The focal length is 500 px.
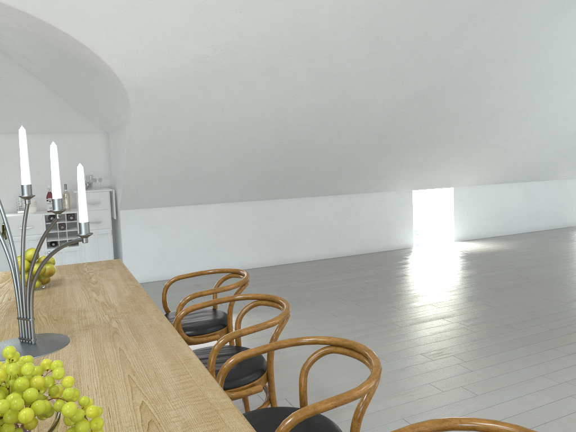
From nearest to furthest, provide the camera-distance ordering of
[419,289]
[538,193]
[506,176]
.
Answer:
[419,289] → [506,176] → [538,193]

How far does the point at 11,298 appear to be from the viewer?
2.37 meters

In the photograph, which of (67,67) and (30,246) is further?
(30,246)

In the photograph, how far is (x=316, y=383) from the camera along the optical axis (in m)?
3.15

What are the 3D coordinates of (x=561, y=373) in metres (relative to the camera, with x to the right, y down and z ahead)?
(1.73, 1.09, 3.16)

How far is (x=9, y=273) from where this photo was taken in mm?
2965

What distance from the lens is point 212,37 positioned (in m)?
4.18

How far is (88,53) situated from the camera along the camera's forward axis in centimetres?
404

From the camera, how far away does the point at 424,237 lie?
21.1 metres

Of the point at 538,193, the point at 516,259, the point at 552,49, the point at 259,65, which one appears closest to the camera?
the point at 259,65

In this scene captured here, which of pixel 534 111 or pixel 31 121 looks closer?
pixel 31 121

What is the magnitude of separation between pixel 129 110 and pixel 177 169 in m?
1.09

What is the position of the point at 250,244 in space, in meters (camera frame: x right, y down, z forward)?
(-0.51, 0.59, 6.69)

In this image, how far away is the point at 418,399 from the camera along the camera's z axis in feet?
9.47

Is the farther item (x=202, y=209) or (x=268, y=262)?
(x=268, y=262)

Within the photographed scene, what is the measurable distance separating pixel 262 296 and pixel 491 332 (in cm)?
231

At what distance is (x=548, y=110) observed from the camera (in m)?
6.91

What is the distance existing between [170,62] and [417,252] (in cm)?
472

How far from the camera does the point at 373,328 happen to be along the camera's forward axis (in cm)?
415

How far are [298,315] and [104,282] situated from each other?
2.29m

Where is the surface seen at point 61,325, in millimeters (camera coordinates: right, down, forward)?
(-872, 481, 1921)

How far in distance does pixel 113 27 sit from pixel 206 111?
129cm

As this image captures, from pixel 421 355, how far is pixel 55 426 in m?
3.08
